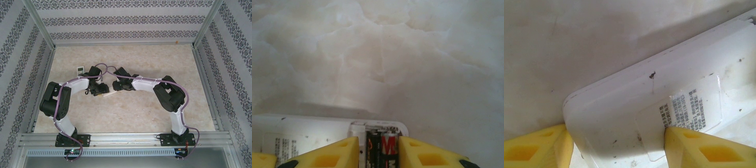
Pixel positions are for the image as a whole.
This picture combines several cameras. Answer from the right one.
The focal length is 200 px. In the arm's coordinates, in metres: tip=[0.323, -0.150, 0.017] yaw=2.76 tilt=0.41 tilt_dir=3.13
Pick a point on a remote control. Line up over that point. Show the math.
Remote control: at (672, 83)
Going straight down, the gripper lands at: (619, 133)
Gap right in the picture ≈ 0.019 m
Gap up in the picture ≈ 0.027 m
Picture right, in the arm's axes = (cos(yaw), sin(yaw)) = (cos(2.76), sin(2.76)) = (-0.928, 0.372)
Picture up, in the arm's axes = (-sin(yaw), cos(yaw)) = (-0.372, -0.928)
Move = gap right × picture right + gap up × picture up = 0.019 × (-0.928, 0.372) + 0.027 × (-0.372, -0.928) = (-0.028, -0.018) m
New position = tip + move = (0.323, -0.150) + (-0.028, -0.018) = (0.295, -0.168) m
Length of the move = √((-0.028)² + (-0.018)²) = 0.033 m
Lined up already (within 0.02 m)? 0.033 ≥ 0.02, so no
